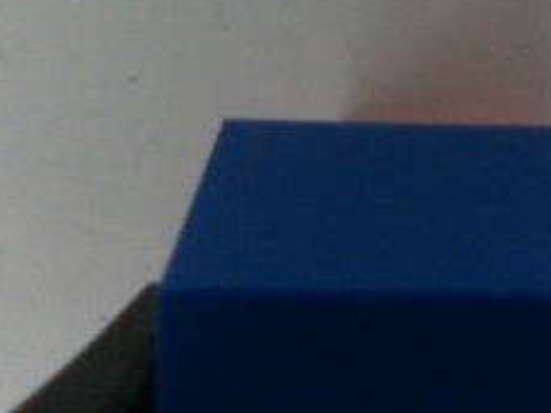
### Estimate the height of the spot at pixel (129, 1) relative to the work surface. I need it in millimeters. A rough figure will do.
0

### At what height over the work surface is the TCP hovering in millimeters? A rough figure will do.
133

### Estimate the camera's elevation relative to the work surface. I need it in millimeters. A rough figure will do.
250

